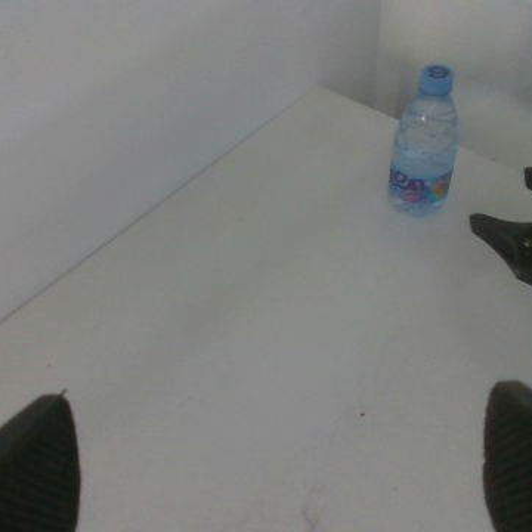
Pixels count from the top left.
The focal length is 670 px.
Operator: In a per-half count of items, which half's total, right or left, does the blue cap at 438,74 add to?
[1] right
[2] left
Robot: 1
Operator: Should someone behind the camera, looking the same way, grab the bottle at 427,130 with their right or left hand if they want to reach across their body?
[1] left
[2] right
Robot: 1
